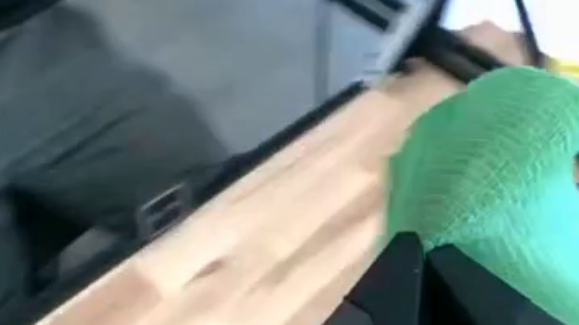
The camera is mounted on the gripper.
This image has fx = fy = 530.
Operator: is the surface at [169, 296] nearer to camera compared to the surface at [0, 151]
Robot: Yes.
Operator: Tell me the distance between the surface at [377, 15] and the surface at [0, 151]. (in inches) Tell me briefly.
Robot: About 19.5 inches.
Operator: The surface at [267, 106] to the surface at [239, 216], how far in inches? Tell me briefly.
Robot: My estimate is 47.8 inches.
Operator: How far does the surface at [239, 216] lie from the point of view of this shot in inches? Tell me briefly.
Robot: The depth is 20.9 inches.
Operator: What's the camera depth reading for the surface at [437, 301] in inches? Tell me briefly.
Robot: Approximately 3.3 inches.
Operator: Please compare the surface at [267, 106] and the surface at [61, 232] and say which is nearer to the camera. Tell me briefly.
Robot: That would be the surface at [61, 232].
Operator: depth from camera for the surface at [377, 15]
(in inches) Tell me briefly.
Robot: 29.9 inches or so.
